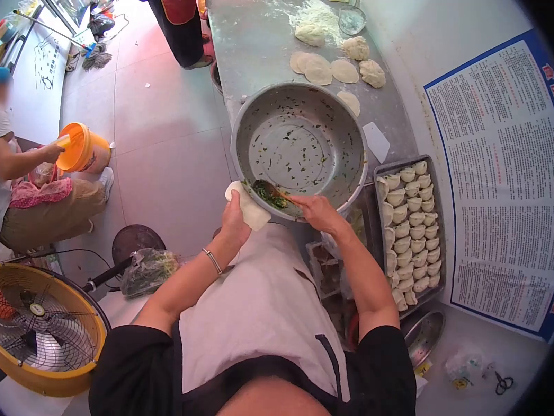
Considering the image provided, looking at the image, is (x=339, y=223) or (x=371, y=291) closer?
(x=371, y=291)

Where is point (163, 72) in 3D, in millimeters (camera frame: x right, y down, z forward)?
(-797, -985, 1158)

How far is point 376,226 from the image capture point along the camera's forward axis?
2.347 ft

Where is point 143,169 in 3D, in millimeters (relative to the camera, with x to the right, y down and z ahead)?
(-894, -255, 1220)

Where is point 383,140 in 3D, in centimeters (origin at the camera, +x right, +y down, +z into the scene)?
(42.6, -26.1, 74.3)

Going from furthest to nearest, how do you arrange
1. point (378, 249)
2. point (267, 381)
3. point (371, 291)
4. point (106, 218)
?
point (106, 218)
point (378, 249)
point (371, 291)
point (267, 381)

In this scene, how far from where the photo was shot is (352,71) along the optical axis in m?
0.711

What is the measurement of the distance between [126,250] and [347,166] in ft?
4.413

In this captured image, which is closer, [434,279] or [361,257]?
[361,257]

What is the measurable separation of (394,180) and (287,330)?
66.0cm

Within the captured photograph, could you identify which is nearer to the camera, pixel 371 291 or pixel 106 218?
pixel 371 291

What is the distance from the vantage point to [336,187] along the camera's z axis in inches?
25.83

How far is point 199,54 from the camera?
1150 mm

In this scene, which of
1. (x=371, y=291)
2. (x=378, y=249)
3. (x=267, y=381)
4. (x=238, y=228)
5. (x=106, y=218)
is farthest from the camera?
(x=106, y=218)

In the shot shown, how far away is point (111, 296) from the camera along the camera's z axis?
1.019m

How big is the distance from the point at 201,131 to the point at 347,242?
4.327 ft

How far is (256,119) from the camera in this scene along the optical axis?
1.999 feet

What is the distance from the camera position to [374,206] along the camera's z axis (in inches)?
27.88

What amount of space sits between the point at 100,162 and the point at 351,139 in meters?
1.405

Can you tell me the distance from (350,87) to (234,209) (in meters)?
0.672

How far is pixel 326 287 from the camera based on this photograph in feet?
4.014

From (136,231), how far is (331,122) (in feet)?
4.264

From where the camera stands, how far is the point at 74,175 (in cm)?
104.8
